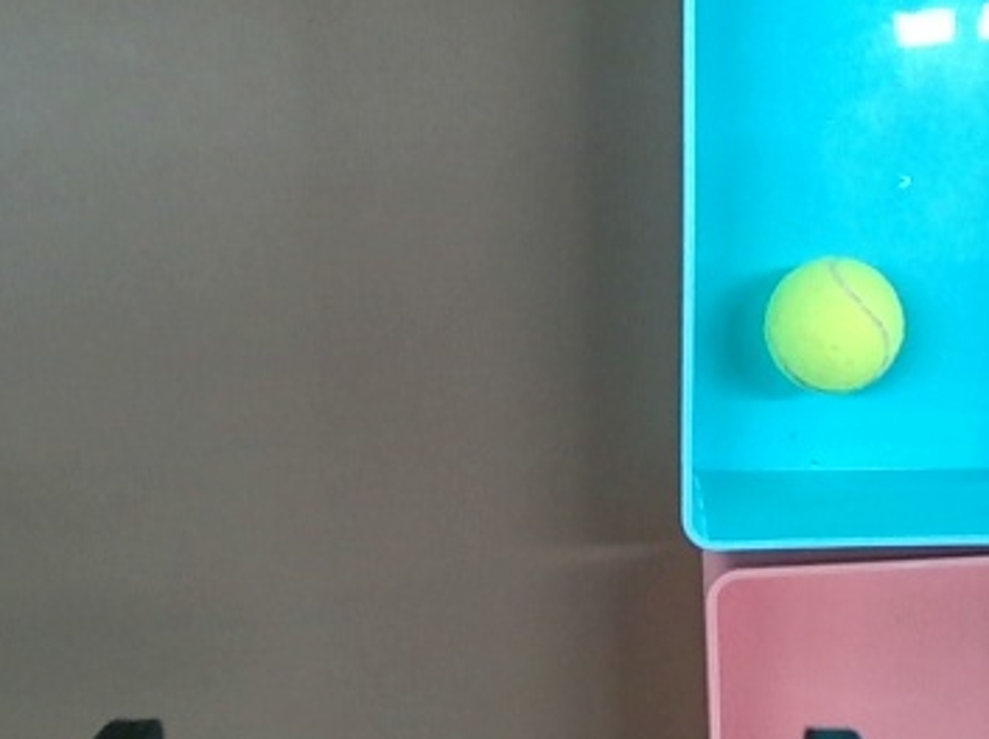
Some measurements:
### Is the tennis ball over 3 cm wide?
Yes.

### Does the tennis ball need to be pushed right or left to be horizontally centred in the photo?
Left.

